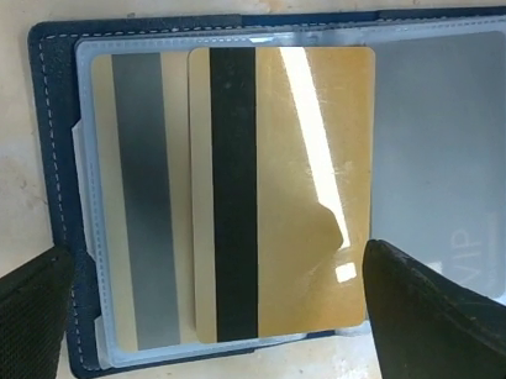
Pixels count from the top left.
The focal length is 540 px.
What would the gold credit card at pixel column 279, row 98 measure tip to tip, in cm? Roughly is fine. It's about 9 centimetres long.
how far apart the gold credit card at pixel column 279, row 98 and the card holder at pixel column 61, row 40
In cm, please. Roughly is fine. About 6 centimetres.
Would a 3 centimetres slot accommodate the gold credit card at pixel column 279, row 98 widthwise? No
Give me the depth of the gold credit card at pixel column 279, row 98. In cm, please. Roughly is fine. Maybe 15 centimetres.
